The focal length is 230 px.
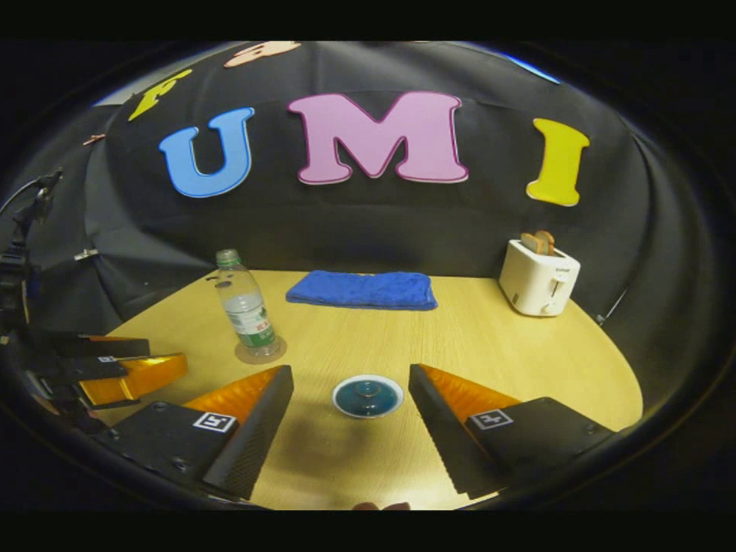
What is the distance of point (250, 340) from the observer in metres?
0.297

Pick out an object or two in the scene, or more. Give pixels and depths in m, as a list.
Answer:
- folded blue towel (363, 290): 0.538 m
- pale wooden table (508, 345): 0.350 m
- white toaster (539, 284): 0.382 m
- black cloth wall (355, 222): 0.525 m

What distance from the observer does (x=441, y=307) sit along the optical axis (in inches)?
19.11

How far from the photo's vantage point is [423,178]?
1.405ft

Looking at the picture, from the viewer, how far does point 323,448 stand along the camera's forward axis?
0.605 ft

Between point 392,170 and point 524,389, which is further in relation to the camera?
point 392,170

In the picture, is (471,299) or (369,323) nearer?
(369,323)

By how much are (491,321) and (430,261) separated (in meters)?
0.223

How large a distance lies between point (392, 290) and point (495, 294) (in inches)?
10.98

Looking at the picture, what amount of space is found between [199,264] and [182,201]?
0.862 feet

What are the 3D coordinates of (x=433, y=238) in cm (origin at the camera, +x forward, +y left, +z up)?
(52.1, -15.4, 10.0)

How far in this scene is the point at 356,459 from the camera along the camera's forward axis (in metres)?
0.171

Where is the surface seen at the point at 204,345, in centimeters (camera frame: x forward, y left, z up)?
(34.8, 31.9, -14.8)

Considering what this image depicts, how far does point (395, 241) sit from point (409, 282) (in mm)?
120

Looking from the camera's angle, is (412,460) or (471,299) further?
(471,299)

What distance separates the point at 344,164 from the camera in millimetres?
432

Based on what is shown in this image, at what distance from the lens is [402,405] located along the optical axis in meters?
0.250

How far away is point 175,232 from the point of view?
0.528 metres
